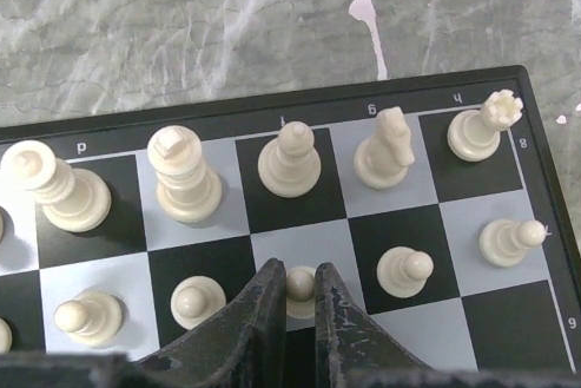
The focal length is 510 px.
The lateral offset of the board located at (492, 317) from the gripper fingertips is 61 millimeters right.
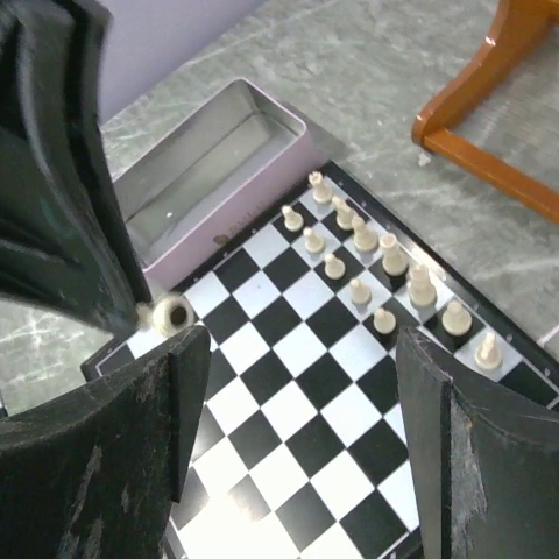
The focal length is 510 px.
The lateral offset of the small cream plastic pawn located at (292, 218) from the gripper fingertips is 19 millimeters left.
